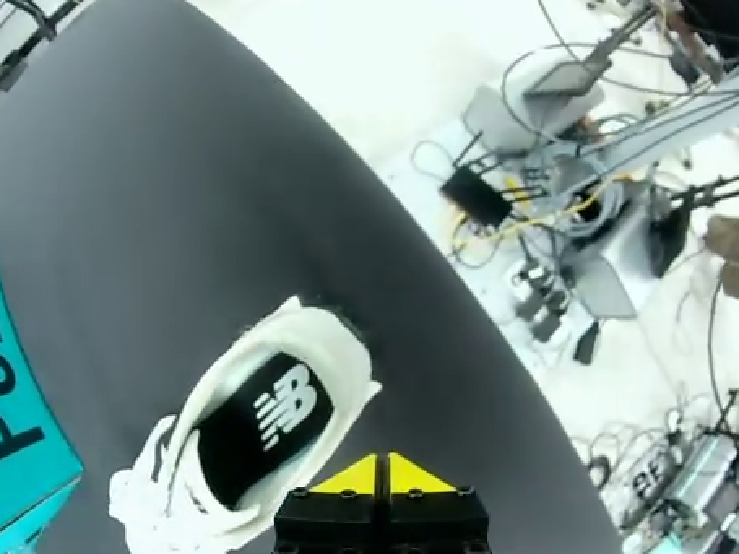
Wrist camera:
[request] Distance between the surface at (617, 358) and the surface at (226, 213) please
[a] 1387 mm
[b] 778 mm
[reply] a
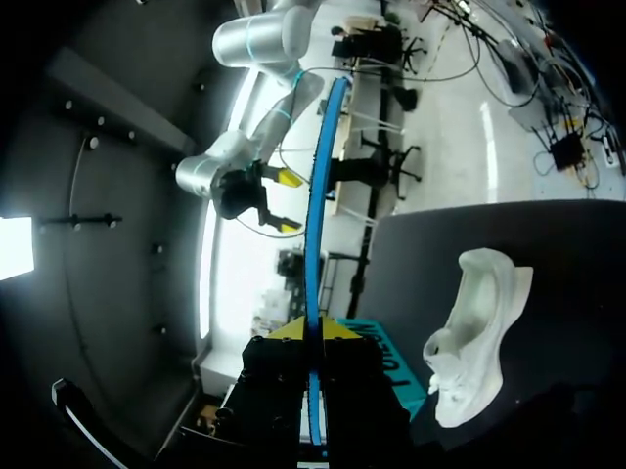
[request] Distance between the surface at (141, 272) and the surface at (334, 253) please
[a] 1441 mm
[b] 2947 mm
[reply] b
